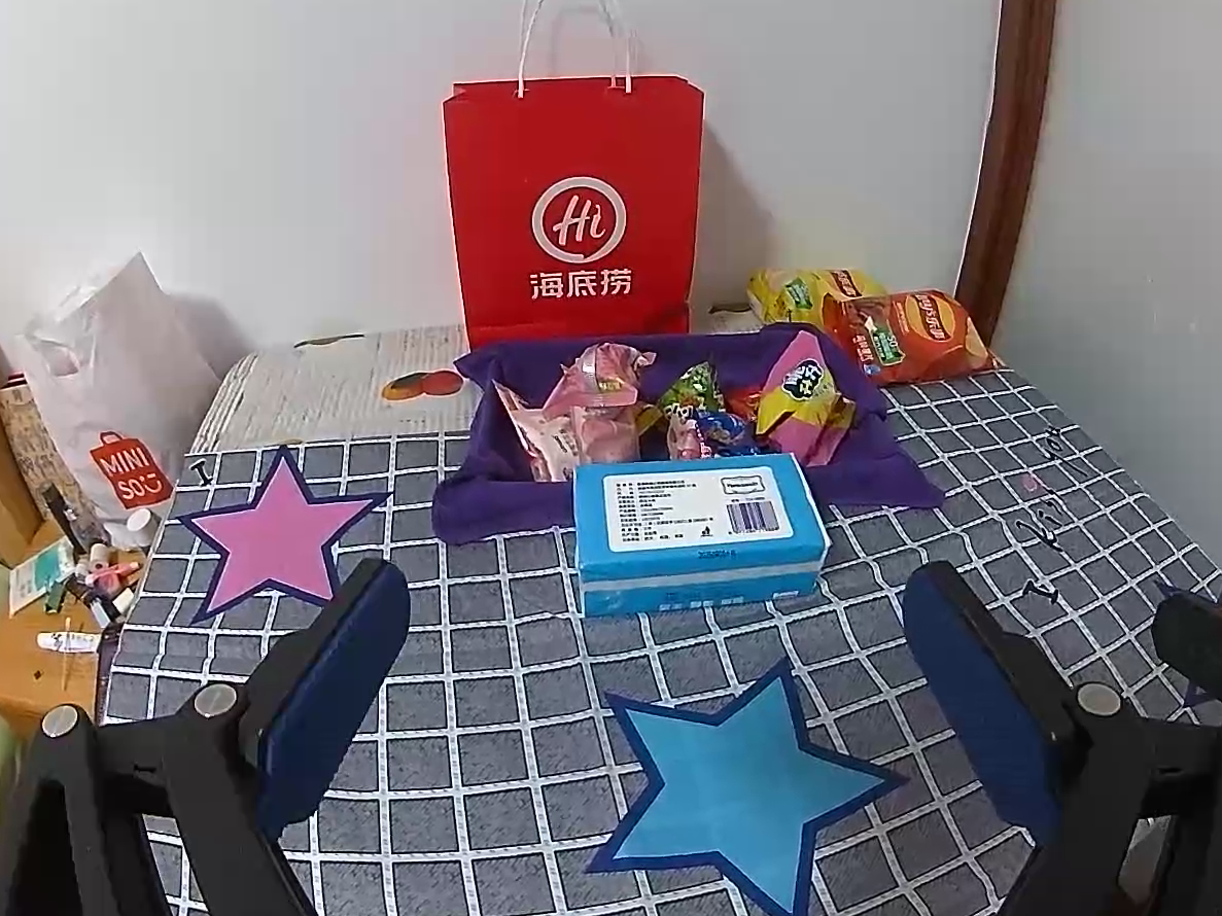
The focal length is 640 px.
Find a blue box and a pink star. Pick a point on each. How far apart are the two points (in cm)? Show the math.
Blue box: pixel (732, 527), depth ≈ 38.6 cm
Pink star: pixel (275, 540), depth ≈ 41.8 cm
Gap in the image plane ≈ 34.3 cm
Depth gap = 41.8 - 38.6 = 3.2 cm
Total distance = √(gap in the image plane² + depth gap²) = √(34.3² + 3.2²) = 34.4 cm
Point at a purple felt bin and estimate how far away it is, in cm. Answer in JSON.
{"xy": [492, 494], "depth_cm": 43.4}
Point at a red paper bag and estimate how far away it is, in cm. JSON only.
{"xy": [572, 178], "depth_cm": 52.9}
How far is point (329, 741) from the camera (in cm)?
7.4
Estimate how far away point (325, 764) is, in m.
0.07
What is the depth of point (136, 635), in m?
0.31
